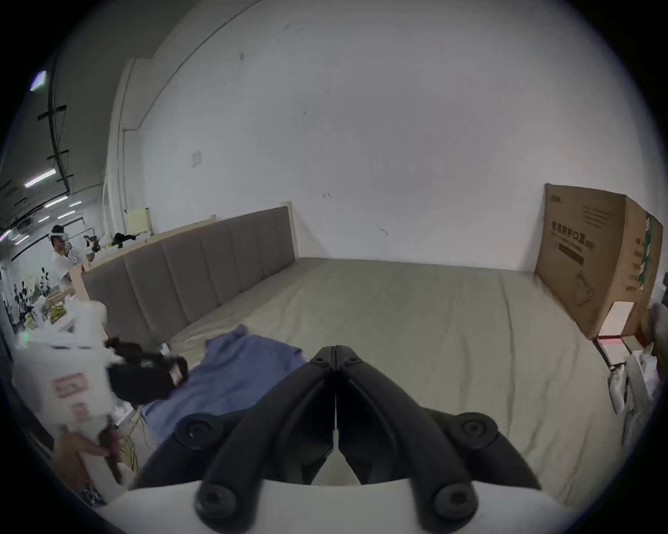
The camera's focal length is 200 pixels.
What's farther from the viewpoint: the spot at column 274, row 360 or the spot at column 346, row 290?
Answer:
spot at column 346, row 290
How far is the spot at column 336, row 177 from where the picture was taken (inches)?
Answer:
40.8
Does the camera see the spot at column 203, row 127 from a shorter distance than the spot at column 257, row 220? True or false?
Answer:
False.
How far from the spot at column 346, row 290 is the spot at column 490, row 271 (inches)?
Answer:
29.7
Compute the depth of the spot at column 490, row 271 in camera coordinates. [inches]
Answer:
31.7
